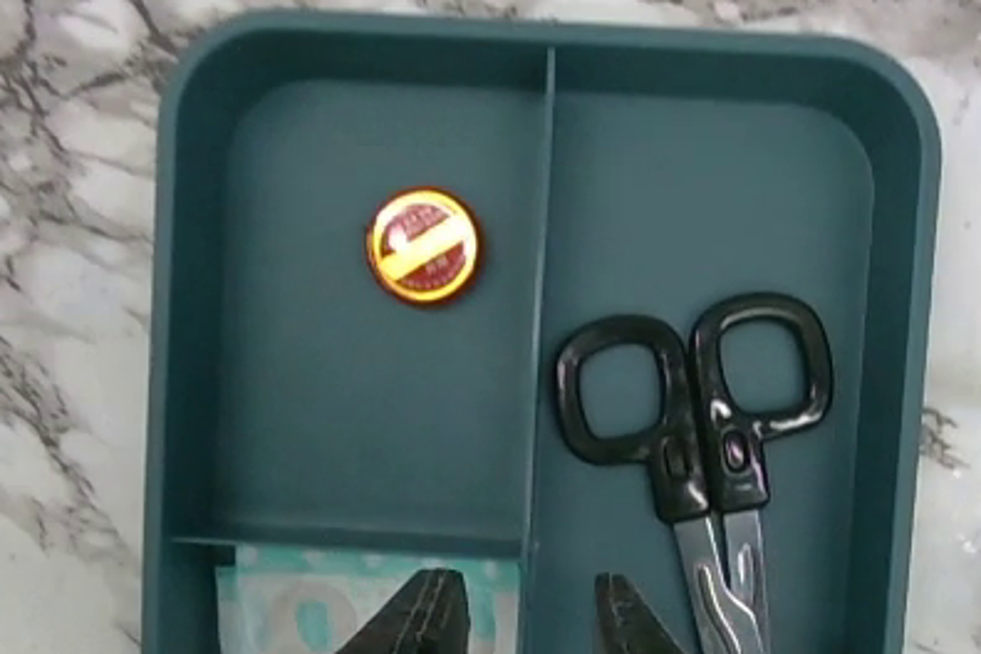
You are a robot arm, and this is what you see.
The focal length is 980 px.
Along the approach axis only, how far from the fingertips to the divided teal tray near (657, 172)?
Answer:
Roughly 11.1 centimeters
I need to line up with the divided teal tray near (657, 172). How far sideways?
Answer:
2.8 centimeters right
